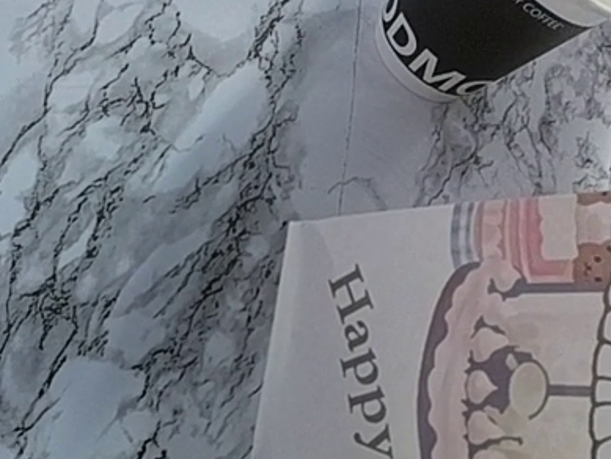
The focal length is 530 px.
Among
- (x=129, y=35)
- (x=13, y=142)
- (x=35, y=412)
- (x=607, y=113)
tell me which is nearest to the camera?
(x=35, y=412)

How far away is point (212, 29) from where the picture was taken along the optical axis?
226mm

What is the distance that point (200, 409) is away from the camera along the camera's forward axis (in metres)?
0.179

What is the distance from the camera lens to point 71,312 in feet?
0.561

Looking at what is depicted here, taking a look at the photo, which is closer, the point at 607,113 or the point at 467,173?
the point at 467,173

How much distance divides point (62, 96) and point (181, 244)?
0.253 feet

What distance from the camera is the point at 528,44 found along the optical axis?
0.203m

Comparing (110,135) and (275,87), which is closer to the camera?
(110,135)

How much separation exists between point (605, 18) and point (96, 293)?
218mm

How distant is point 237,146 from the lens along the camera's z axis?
21.4cm

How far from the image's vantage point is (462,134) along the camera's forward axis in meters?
0.267

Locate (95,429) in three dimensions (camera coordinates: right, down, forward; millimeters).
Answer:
(-72, 68, 163)

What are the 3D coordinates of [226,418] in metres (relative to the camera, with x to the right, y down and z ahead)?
(-0.028, 0.068, 0.182)

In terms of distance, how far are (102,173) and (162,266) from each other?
0.139 feet

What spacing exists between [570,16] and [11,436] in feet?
0.833

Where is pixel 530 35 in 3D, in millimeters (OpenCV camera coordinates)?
(92, -80, 196)

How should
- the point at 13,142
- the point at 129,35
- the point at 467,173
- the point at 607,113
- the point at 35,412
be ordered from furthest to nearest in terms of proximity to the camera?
the point at 607,113 → the point at 467,173 → the point at 129,35 → the point at 13,142 → the point at 35,412

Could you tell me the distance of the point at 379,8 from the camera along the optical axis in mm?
271

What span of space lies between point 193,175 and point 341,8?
12.6 cm

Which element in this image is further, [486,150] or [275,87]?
[486,150]

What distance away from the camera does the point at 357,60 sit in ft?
0.830

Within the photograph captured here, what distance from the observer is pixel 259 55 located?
0.759 ft
